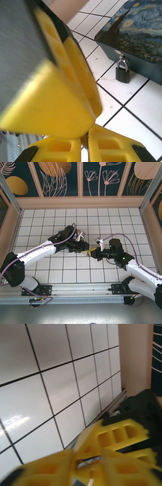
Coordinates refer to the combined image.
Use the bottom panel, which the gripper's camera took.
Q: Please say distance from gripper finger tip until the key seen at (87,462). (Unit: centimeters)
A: 0.7
